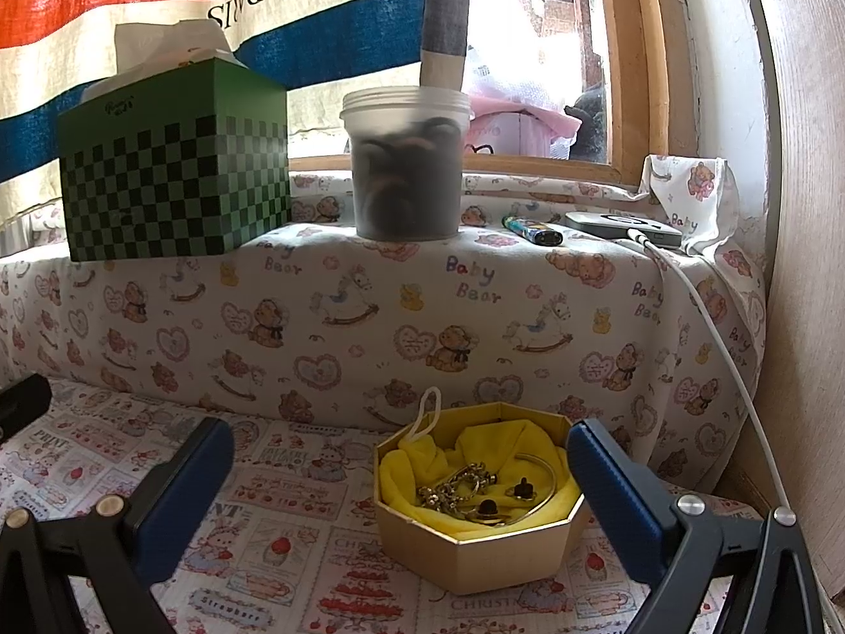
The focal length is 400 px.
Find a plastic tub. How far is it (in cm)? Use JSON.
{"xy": [406, 134], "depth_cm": 24.0}
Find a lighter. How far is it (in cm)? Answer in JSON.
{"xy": [531, 230], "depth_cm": 26.3}
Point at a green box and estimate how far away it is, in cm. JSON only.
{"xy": [173, 163], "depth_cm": 21.7}
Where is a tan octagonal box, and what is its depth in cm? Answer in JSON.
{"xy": [495, 562], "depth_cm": 14.2}
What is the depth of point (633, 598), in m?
0.135
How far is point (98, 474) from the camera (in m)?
0.204
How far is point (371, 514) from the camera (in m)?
0.212
